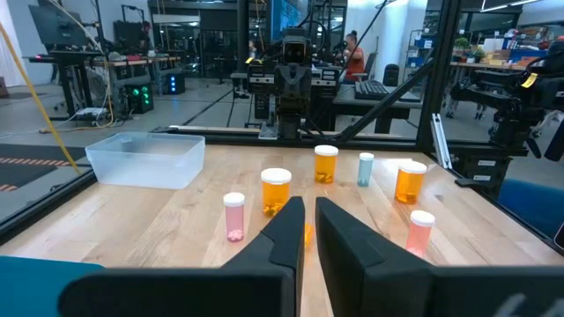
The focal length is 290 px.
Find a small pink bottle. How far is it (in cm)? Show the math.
Pixel: (233, 199)
Edge pixels: (233, 192), (233, 241)
Apparent span = 241 - 192 = 49 px
True span ≈ 6.6 cm
Distance = focal length × true span / apparent span = 290 × 6.6 / 49 = 39.1 cm
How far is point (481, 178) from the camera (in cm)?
77.7
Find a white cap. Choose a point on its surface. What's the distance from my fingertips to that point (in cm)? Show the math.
Where the fingertips would meet: pixel (310, 211), depth ≈ 11.0 cm
White cap: pixel (277, 176), depth ≈ 42.1 cm
Forward = object depth - fingertip depth = 42.1 - 11.0 = 31.1 cm
Right of the fingertips ≈ -2.1 cm
Down from the fingertips ≈ 0.4 cm
Total distance = √(forward² + right² + down²) = √(31.1² + (-2.1)² + 0.4²) = 31.2 cm
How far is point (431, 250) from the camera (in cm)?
37.3
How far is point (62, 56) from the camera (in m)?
3.44
